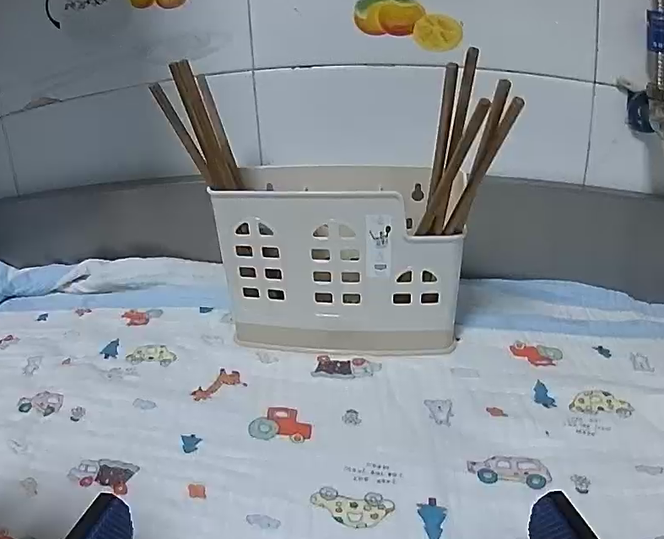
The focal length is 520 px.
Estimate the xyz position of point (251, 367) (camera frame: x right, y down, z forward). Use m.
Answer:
(-0.066, 0.080, 0.420)

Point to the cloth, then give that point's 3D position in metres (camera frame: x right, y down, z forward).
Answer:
[413, 457], at (0.054, 0.122, 0.322)

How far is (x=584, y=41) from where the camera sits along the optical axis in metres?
0.425

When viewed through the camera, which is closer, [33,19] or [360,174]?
[360,174]

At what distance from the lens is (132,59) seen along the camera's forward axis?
1.608 ft

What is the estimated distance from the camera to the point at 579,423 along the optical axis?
0.341m

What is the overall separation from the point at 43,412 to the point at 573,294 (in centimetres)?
51.6

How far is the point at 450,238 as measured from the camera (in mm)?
378

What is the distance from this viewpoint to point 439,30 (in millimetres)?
446

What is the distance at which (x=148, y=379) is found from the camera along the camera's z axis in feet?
1.342

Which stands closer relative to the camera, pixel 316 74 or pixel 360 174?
pixel 360 174

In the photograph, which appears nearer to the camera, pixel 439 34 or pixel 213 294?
pixel 439 34

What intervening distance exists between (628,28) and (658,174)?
15.6 cm

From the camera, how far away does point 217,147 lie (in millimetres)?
379

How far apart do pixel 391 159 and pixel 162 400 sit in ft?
1.024

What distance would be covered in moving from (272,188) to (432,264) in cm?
14.9

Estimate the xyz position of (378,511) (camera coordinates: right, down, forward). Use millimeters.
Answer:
(28, 143, 285)

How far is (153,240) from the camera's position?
553 millimetres

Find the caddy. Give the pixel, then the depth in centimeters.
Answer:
(335, 280), 40.3 centimeters
